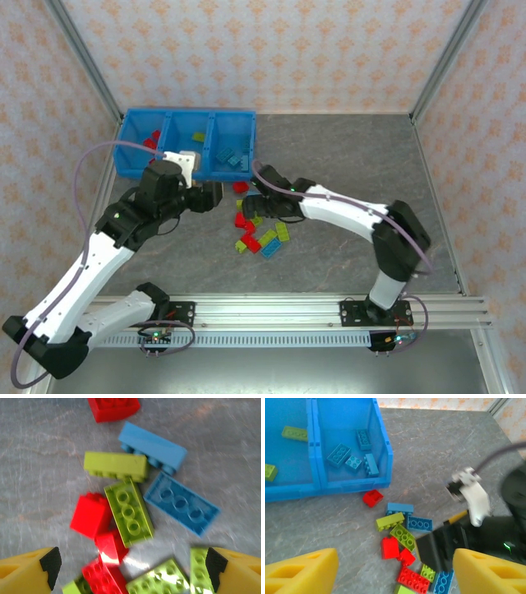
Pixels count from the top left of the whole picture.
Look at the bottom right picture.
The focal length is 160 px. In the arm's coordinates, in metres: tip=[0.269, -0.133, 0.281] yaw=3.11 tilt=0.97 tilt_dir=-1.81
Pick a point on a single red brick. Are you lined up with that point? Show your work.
Single red brick: pixel (373, 498)
Going straight down, the gripper lands at: (358, 573)
Gap right in the picture: about 0.017 m
Gap up in the picture: about 0.164 m
Picture right, in the arm's axes = (cos(yaw), sin(yaw)) = (cos(3.11), sin(3.11)) = (-1.000, 0.032)
Picture up, in the arm's axes = (-sin(yaw), cos(yaw)) = (-0.032, -1.000)
Move = gap right * picture right + gap up * picture up = 0.017 * (-1.000, 0.032) + 0.164 * (-0.032, -1.000) = (-0.022, -0.163) m
Target = tip + move = (0.269, -0.133) + (-0.022, -0.163) = (0.247, -0.296) m
Distance to move = sqrt((-0.022)^2 + (-0.163)^2) = 0.164 m
Lined up (within 0.02 m)? 0.164 >= 0.02, so no
